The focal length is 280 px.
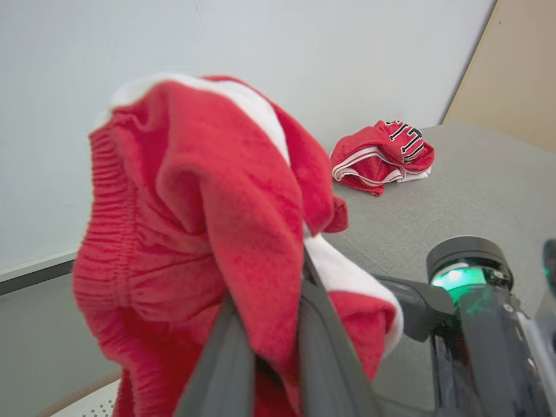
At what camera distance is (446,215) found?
1.661 ft

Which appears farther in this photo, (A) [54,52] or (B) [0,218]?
(B) [0,218]

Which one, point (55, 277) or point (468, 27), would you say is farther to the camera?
point (468, 27)

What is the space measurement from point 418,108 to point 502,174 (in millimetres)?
862

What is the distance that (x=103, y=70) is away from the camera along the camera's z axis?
1.800 feet

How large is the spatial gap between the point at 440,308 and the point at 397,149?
1.435ft

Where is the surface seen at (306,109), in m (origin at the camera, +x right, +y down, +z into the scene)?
(0.092, -0.324, 0.943)

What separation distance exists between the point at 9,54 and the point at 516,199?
969 mm

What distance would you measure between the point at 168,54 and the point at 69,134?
0.875 feet

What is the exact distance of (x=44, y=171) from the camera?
56.6 cm

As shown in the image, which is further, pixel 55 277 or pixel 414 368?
pixel 55 277

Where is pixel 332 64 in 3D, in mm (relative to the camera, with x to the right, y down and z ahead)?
(173, -454, 911)

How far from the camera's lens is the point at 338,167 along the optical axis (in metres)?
0.525

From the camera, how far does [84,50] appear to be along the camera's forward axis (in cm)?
51.4

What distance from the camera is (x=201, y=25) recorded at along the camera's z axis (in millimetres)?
622

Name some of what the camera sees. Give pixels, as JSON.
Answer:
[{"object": "beige panel", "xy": [547, 76]}, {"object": "cream basket", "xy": [88, 403]}]

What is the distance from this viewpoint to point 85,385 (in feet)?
1.654

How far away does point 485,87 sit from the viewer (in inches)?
49.86
